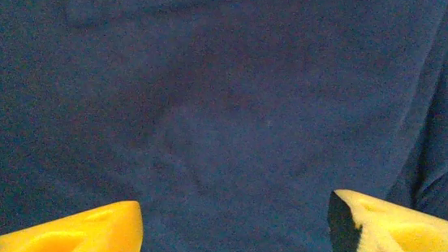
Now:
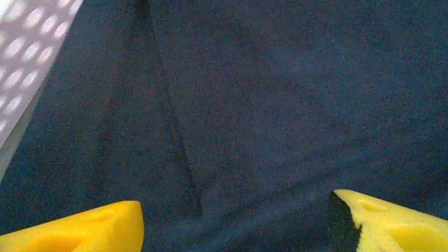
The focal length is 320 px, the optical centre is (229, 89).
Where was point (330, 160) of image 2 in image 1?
[143, 58]
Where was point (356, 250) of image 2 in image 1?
on the gripper
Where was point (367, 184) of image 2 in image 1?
[180, 75]
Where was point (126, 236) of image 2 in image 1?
on the gripper
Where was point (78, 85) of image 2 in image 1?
out of view
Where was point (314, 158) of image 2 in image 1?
[127, 58]
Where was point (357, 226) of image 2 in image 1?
on the gripper
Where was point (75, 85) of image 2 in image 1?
out of view
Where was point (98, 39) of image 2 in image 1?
out of view
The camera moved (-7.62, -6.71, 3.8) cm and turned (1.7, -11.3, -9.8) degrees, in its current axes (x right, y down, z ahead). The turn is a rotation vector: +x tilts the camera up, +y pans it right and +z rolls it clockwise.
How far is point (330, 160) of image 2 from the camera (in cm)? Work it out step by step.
Match in image 1: (143, 58)
Lens distortion: small
With the camera's turn undone = (143, 58) rotated by (-1.7, 11.3, 9.8) degrees = (213, 60)
Disparity in x = 213 - 330 = -117 px
Pixels from centre = 213 - 229 = -16 px
Depth = (focal length * move right - pixels from centre * move ahead) / disparity = (320 * (-7.62) - (-16) * 3.8) / (-117) = (-2438.4 - (-60.8)) / (-117) = -2377.6 / (-117) = 20.3 cm
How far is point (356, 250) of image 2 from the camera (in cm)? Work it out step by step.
Match in image 1: it moves with the camera, so can't triangulate
Estimated depth ~ 7.3 cm
